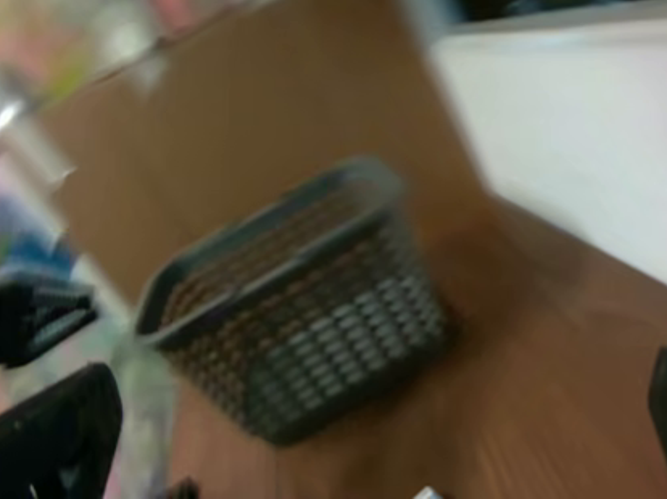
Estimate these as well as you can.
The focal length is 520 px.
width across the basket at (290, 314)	34.9 centimetres.
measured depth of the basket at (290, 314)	69.2 centimetres.
